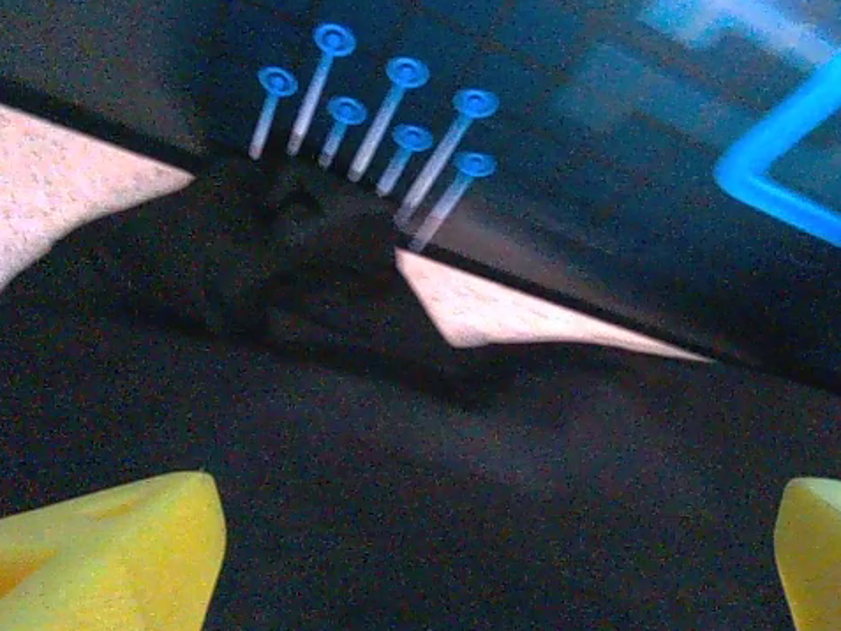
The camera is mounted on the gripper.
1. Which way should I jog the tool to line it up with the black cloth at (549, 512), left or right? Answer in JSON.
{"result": "right"}
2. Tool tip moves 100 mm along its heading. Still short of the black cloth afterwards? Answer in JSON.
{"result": true}
